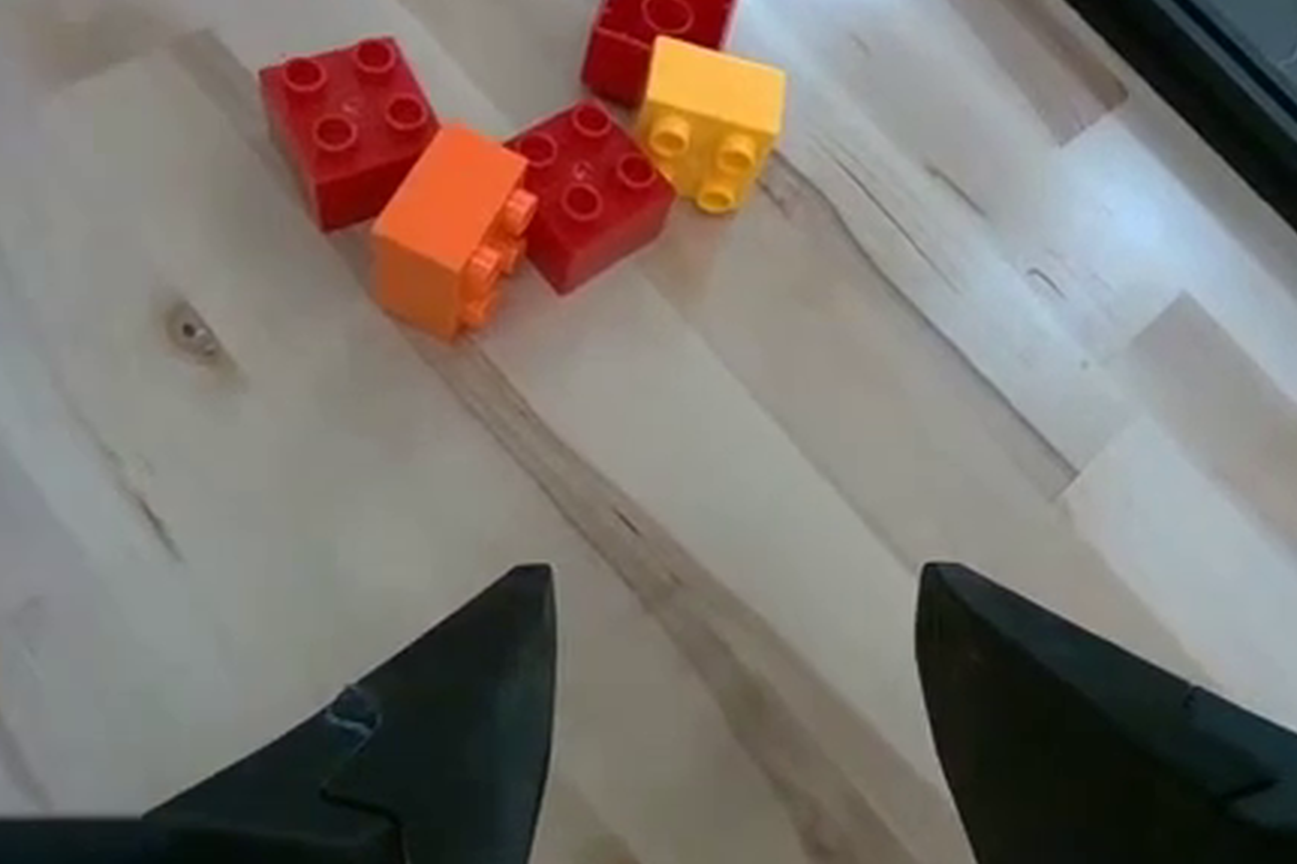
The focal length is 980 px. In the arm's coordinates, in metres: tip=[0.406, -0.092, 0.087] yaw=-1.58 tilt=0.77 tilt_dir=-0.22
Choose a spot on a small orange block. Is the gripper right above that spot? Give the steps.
Small orange block: pixel (452, 224)
Going straight down, the gripper lands at: (622, 719)
Error right in the picture ≈ -0.042 m
Error up in the picture ≈ 0.091 m
Picture right, in the arm's axes = (cos(yaw), sin(yaw)) = (cos(-1.58), sin(-1.58)) = (-0.009, -1.000)
Picture up, in the arm's axes = (-sin(yaw), cos(yaw)) = (1.000, -0.009)
Move = error right × picture right + error up × picture up = -0.042 × (-0.009, -1.000) + 0.091 × (1.000, -0.009) = (0.091, 0.041) m
Goal = tip + move = (0.406, -0.092) + (0.091, 0.041) = (0.497, -0.051) m
Distance to move = √(0.091² + 0.041²) = 0.100 m
Lined up (within 0.02 m)? 0.100 ≥ 0.02, so no
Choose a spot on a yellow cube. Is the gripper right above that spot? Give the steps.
Yellow cube: pixel (714, 94)
Going straight down, the gripper lands at: (622, 719)
Error right in the picture ≈ 0.013 m
Error up in the picture ≈ 0.135 m
Picture right, in the arm's axes = (cos(yaw), sin(yaw)) = (cos(-1.58), sin(-1.58)) = (-0.009, -1.000)
Picture up, in the arm's axes = (-sin(yaw), cos(yaw)) = (1.000, -0.009)
Move = error right × picture right + error up × picture up = 0.013 × (-0.009, -1.000) + 0.135 × (1.000, -0.009) = (0.135, -0.014) m
Goal = tip + move = (0.406, -0.092) + (0.135, -0.014) = (0.541, -0.106) m
Distance to move = √(0.135² + (-0.014)²) = 0.136 m
Lined up (within 0.02 m)? 0.136 ≥ 0.02, so no
